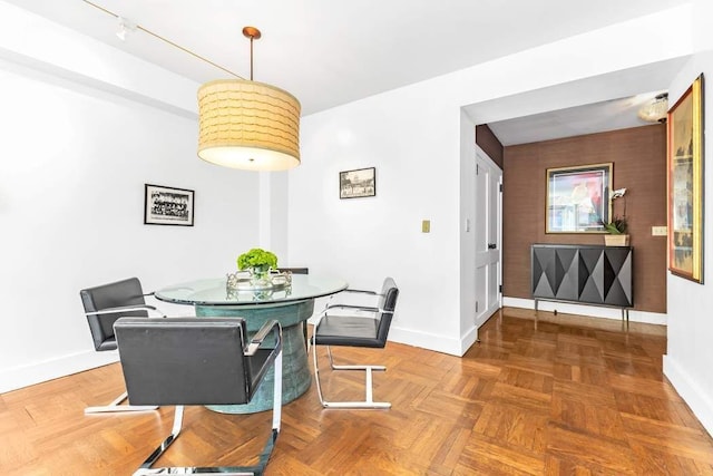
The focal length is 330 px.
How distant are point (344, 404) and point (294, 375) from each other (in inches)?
15.2

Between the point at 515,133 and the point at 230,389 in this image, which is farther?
the point at 515,133

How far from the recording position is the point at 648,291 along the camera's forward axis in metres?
4.09

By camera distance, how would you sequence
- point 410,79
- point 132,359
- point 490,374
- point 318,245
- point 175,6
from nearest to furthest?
point 132,359
point 175,6
point 490,374
point 410,79
point 318,245

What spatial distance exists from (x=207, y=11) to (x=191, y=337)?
2149 mm

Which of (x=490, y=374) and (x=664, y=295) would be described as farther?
(x=664, y=295)

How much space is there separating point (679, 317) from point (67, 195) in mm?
4658

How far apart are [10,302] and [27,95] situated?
151 centimetres

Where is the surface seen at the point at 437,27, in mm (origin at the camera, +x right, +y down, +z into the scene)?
(581, -1515, 2373)

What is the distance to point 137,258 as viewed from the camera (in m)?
3.02

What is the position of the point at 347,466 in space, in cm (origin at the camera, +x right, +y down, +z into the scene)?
(-5, 109, 158)

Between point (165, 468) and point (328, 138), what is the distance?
3.31m

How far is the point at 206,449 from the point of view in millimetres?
1697

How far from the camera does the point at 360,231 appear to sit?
3.66 metres

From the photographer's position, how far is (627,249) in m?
3.95

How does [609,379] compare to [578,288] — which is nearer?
[609,379]

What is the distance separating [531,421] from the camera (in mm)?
1938

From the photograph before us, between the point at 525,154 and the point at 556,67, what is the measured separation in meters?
2.56

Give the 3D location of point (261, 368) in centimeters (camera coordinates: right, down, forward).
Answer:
(-45, 62, 156)

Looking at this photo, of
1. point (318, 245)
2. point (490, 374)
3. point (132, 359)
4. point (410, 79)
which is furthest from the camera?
point (318, 245)

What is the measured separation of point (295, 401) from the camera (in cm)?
216

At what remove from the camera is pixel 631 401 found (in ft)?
7.11

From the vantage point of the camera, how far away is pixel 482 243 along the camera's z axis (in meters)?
4.03
